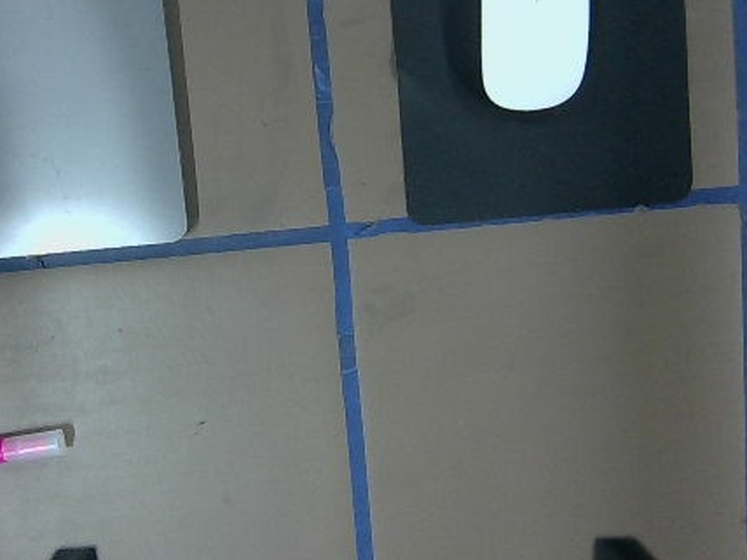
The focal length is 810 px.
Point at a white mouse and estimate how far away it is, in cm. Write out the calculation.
Position in the image: (534, 2)
Endpoints: (482, 6), (589, 6)
Apparent span = 589 - 482 = 107 px
True span ≈ 5.8 cm
Distance = focal length × true span / apparent span = 810 × 5.8 / 107 = 43.9 cm
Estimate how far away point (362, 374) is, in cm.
49.6
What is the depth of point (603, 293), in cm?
48.2
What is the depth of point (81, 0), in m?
0.469
